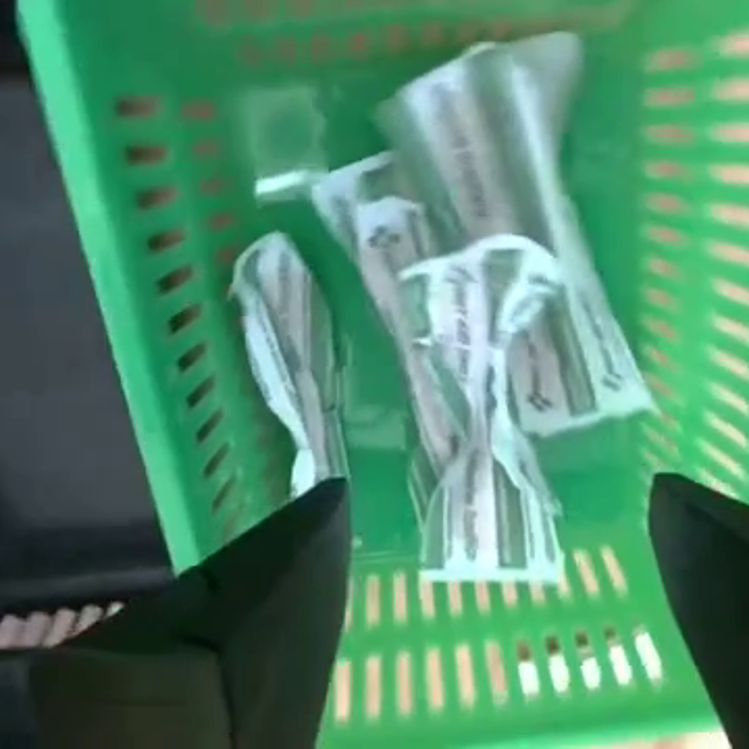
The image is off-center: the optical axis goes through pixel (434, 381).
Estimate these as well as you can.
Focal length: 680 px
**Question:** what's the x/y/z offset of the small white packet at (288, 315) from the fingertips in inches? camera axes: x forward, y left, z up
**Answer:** (1.2, 1.6, 1.3)

